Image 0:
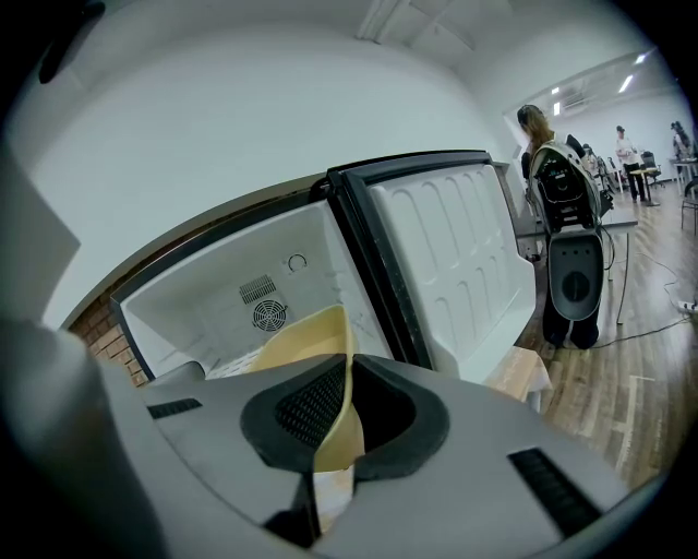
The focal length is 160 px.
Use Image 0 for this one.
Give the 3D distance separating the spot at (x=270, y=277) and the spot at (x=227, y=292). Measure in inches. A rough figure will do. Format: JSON {"result_in": 5}
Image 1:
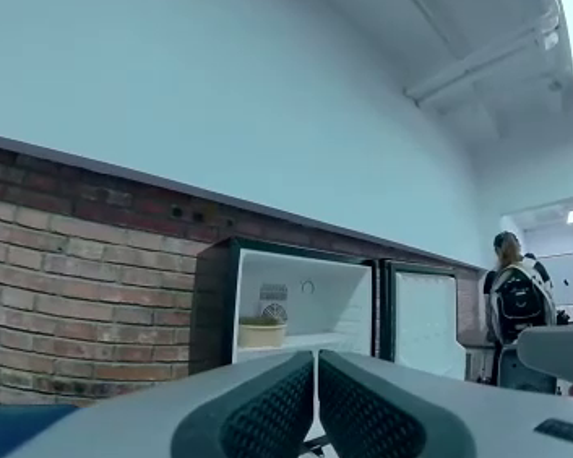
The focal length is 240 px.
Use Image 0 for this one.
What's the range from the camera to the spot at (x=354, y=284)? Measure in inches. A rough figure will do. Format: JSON {"result_in": 10}
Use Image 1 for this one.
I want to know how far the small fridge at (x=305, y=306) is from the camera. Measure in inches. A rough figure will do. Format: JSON {"result_in": 31}
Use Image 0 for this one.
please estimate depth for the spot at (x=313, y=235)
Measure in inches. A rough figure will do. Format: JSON {"result_in": 12}
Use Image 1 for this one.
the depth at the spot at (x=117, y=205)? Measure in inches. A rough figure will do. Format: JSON {"result_in": 29}
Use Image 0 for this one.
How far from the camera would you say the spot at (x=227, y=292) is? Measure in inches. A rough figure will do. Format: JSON {"result_in": 14}
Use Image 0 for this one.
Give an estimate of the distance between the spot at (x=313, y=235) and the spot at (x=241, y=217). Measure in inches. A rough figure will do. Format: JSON {"result_in": 5}
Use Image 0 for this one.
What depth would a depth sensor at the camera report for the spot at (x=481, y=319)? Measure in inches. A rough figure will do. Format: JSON {"result_in": 11}
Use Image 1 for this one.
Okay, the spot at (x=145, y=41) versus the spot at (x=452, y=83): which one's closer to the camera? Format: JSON {"result": "spot at (x=145, y=41)"}
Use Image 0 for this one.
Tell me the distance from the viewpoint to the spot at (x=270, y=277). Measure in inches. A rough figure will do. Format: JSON {"result_in": 16}
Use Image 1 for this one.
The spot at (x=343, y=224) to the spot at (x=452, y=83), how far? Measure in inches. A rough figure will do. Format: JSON {"result_in": 68}
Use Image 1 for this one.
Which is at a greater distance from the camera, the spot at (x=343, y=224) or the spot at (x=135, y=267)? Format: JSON {"result": "spot at (x=343, y=224)"}
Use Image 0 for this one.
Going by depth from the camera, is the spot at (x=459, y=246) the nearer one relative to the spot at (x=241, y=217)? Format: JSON {"result": false}
